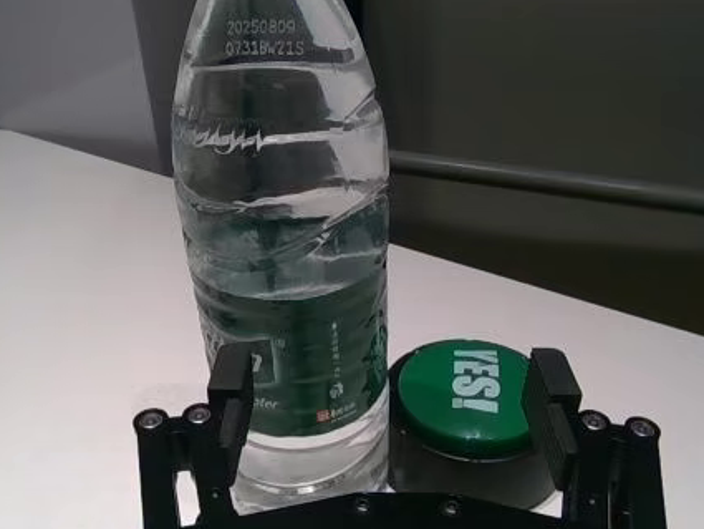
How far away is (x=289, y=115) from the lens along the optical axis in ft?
0.501

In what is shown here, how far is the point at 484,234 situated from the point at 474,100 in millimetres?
198

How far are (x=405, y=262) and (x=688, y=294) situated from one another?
1.945 feet

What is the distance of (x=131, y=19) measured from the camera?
537mm

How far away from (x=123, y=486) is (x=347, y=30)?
8.29 inches

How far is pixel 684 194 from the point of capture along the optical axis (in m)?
0.599

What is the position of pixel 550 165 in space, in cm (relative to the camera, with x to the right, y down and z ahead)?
(25.4, -12.6, 83.8)

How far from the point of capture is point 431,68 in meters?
0.842

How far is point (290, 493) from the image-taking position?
0.209m

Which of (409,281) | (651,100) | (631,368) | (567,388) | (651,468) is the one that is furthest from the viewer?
(651,100)

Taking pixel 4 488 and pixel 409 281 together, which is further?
pixel 409 281

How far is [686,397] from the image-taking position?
31.4 cm

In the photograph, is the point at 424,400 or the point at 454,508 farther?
the point at 424,400

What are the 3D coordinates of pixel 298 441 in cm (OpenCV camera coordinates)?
(-1.6, 5.4, 19.7)

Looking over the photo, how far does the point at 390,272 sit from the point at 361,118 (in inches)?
10.26

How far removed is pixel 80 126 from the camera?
2.046ft

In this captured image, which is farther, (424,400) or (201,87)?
(424,400)

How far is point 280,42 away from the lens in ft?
0.488

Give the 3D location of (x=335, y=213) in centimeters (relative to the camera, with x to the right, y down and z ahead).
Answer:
(-0.4, -1.3, 16.4)

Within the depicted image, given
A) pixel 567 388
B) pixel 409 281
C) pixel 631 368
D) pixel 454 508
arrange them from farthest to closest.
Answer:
pixel 409 281 > pixel 631 368 > pixel 567 388 > pixel 454 508

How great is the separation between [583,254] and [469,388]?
0.687m

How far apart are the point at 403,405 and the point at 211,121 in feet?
0.498

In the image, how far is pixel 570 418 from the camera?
0.151m
